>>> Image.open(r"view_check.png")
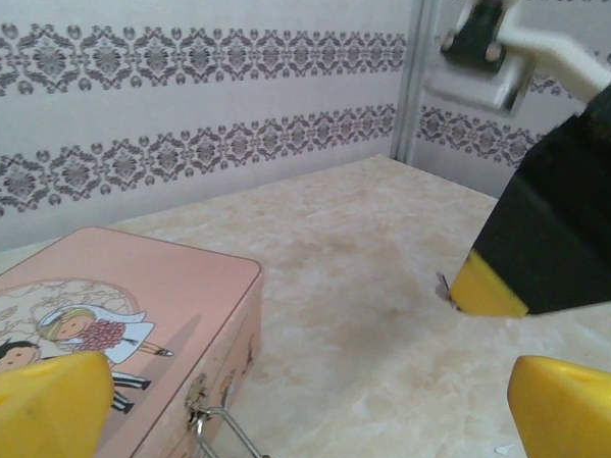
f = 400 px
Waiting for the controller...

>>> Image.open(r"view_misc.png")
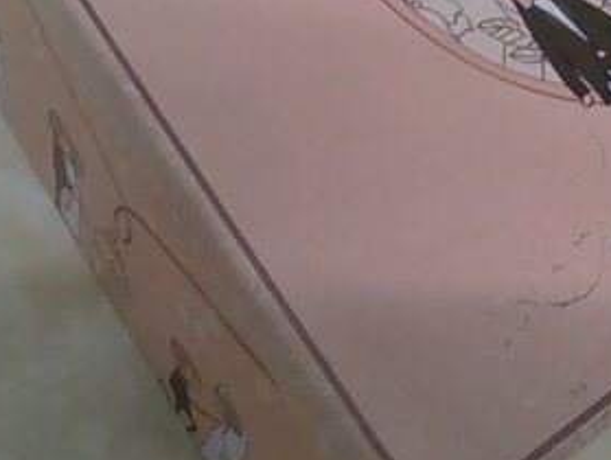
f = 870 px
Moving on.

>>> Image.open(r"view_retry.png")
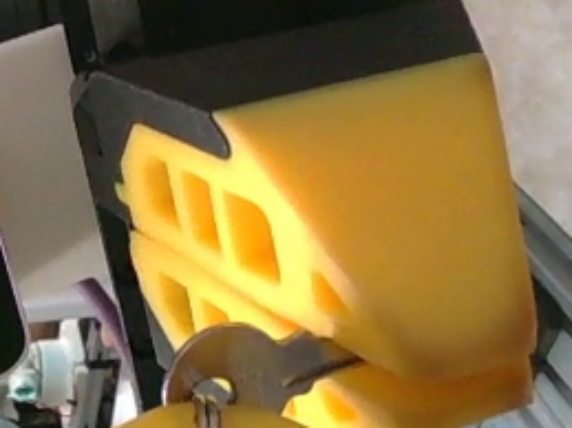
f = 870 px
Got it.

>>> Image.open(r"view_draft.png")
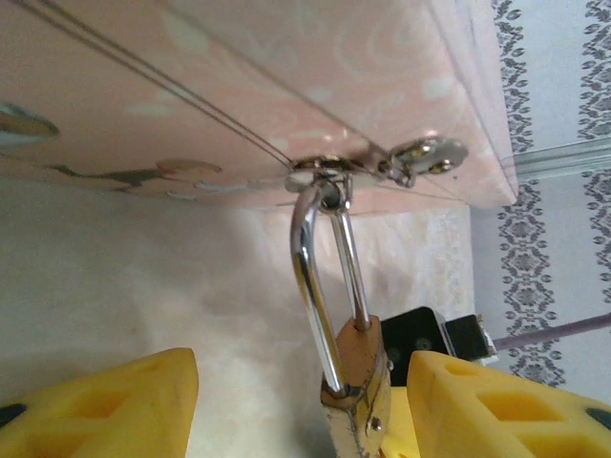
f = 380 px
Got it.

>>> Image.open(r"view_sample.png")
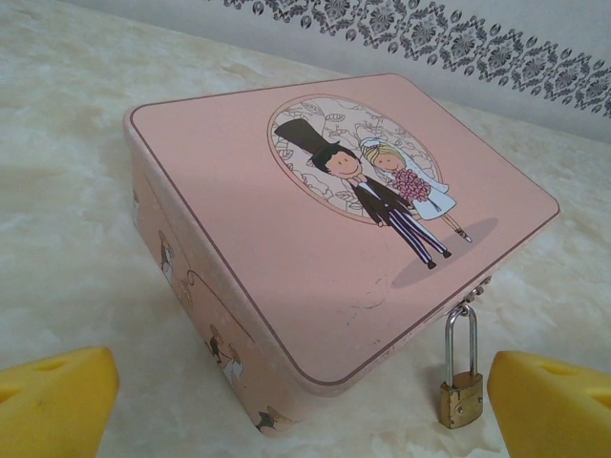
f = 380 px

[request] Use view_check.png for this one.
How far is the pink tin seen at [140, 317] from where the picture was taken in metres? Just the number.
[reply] 0.259
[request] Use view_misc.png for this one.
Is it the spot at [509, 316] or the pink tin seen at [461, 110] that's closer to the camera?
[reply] spot at [509, 316]
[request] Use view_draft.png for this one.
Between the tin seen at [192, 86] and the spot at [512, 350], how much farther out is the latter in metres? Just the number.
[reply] 0.544
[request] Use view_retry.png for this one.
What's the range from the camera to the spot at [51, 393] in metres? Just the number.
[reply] 1.434
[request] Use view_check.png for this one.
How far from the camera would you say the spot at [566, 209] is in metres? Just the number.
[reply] 0.148
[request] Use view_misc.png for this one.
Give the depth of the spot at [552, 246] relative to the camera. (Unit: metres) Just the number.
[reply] 0.157
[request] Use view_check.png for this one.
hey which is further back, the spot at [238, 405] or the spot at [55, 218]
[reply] spot at [55, 218]
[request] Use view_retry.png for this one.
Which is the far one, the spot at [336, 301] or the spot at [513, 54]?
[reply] spot at [513, 54]
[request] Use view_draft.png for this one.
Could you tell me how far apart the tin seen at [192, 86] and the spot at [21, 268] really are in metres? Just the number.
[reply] 0.061
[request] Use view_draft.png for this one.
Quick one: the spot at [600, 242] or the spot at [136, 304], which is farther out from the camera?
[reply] spot at [600, 242]
